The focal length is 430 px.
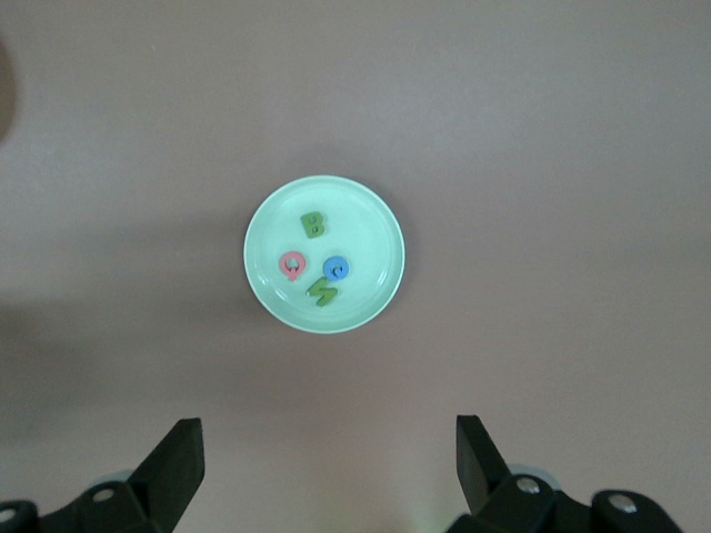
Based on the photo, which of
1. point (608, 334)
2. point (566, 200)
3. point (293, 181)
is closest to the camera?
point (293, 181)

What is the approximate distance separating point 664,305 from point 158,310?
2.236 ft

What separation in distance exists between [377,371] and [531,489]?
0.501 metres

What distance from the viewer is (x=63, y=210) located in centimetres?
54.0

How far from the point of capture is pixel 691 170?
1.751 feet

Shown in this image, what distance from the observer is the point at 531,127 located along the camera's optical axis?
52.1cm

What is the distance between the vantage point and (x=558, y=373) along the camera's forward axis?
0.598 meters

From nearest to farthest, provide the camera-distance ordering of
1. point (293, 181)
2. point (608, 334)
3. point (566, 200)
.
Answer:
point (293, 181) < point (566, 200) < point (608, 334)

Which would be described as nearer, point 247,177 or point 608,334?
point 247,177

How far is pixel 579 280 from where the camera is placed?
0.566 meters

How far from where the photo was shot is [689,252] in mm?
558

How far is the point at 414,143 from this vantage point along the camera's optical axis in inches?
20.67

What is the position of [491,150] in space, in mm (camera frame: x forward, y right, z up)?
(527, 164, 145)

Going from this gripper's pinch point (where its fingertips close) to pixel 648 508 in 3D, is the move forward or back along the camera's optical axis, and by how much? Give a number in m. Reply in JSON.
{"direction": "back", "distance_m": 0.071}

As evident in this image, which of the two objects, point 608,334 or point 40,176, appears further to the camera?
point 608,334

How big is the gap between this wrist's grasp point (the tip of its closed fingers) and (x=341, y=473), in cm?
52.8

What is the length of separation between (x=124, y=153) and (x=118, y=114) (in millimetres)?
46

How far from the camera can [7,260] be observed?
555 millimetres

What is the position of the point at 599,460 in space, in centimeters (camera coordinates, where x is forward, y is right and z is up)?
(63.1, 35.7, -28.5)

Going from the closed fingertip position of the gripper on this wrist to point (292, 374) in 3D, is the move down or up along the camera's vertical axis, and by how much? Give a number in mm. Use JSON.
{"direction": "down", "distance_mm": 88}

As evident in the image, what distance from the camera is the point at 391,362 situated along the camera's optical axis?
59.2 centimetres

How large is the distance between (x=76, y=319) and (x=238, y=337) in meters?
0.219

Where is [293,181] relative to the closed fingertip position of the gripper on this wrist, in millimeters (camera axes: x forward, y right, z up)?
(345, -65, 162)

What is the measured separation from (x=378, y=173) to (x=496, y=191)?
0.150 m

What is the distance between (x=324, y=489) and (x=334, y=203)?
42.3 cm

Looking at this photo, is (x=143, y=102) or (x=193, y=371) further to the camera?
(x=193, y=371)

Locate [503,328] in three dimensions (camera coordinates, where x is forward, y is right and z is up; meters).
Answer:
(0.581, 0.197, -0.081)
